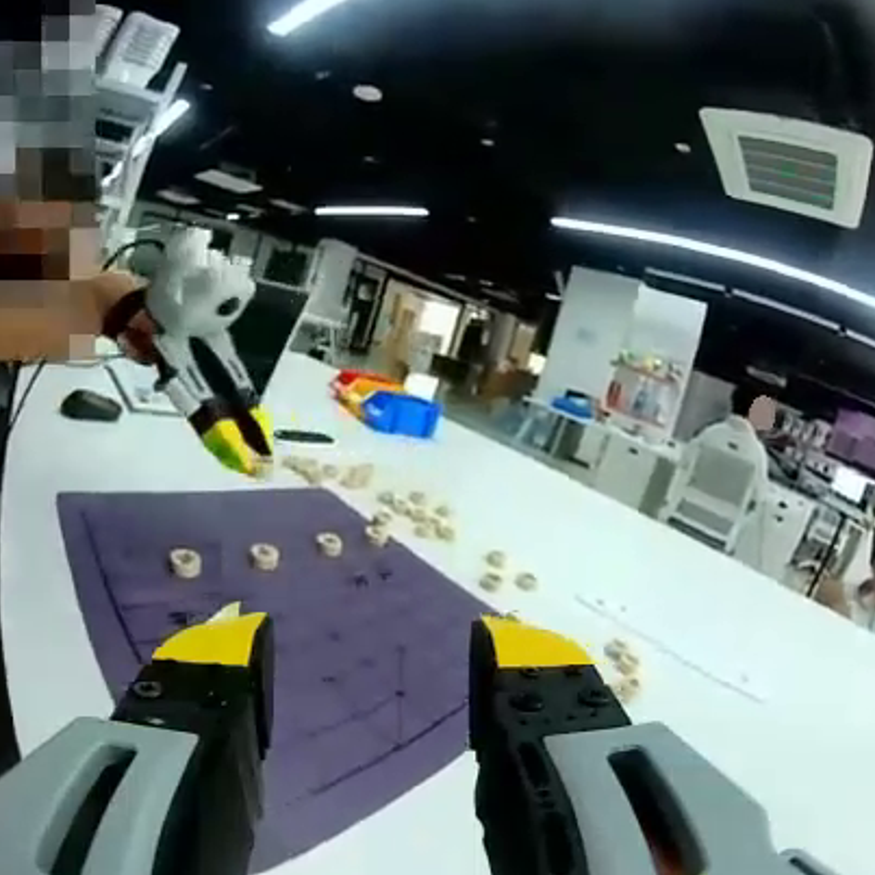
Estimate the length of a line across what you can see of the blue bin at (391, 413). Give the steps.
True span ≈ 17.8 cm
Edges: (363, 408), (436, 419)
Apparent span = √((436 − 363)² + (419 − 408)²) = 74 px
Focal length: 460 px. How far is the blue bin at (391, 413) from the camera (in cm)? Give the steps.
Distance = focal length × true span / apparent span = 460 × 17.8 / 74 = 110.6 cm
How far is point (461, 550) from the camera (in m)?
0.559
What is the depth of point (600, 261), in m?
4.819
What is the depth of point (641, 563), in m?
0.650
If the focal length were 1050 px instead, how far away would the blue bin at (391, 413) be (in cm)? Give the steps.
Distance = focal length × true span / apparent span = 1050 × 17.8 / 74 = 252.6 cm
